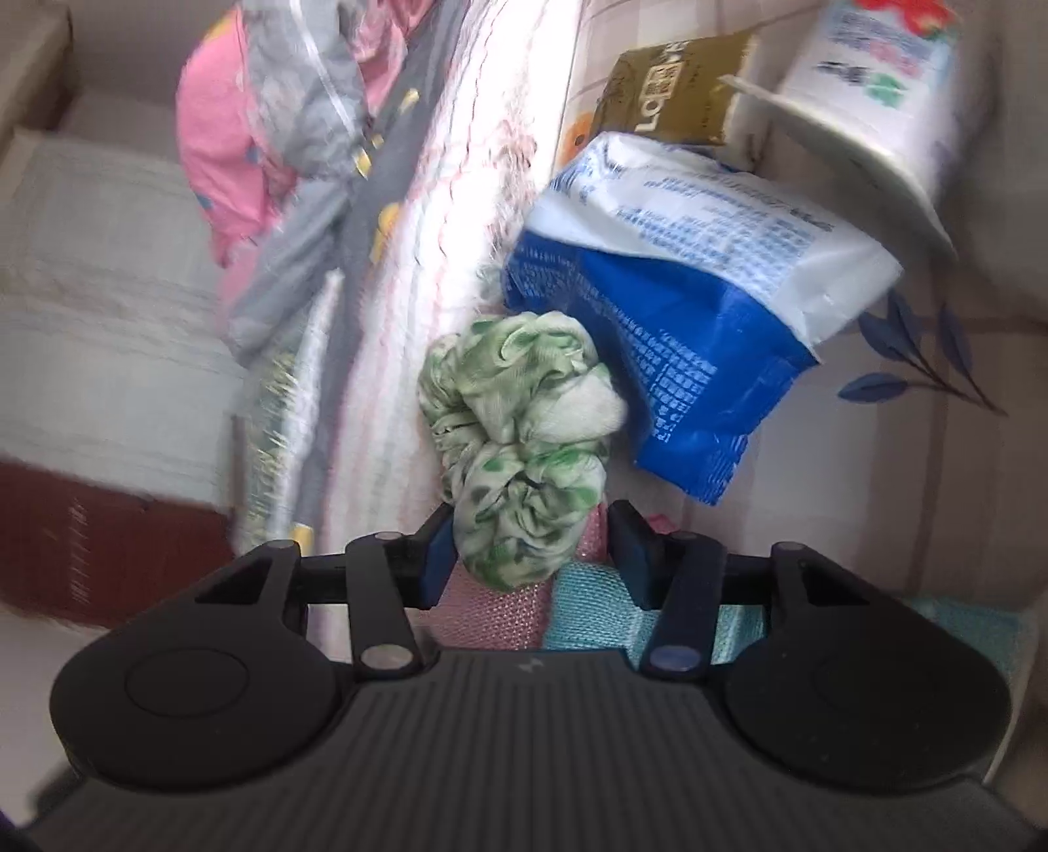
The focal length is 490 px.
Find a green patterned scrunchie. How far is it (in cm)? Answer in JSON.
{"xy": [517, 444], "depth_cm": 12.5}
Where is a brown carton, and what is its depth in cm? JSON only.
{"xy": [674, 86], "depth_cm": 14.9}
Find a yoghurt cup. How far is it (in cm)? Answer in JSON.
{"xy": [876, 92], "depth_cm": 6.6}
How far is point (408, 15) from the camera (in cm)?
69.6
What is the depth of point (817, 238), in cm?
9.9
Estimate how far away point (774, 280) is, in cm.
10.2
